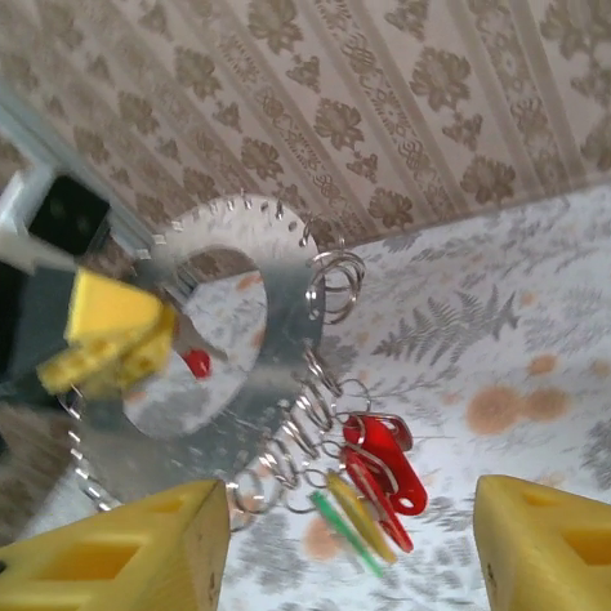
Q: To crop away whatever lies beyond the red tag at 196,360, on the side opposite the red-tagged key at 377,438, which edge of the image would you trim, left or right?
A: Left.
Q: A point further along the ray from the red-tagged key at 377,438 past the grey metal disc at 137,464 lies on which side of the grey metal disc at 137,464, right or left?
A: Left.
Q: Which of the red tag at 196,360 or the grey metal disc at 137,464 leaves more empty space between itself and the bottom of the image?
A: The red tag.
Q: If you index the photo as a matrix with rows counted from the top, does the red tag at 196,360 sit in a later row than the grey metal disc at 137,464?
A: No.
Q: A shout from the camera bounces off each object. Which of the red-tagged key at 377,438 or the red tag at 196,360 sends its echo back quicker?
A: The red-tagged key.
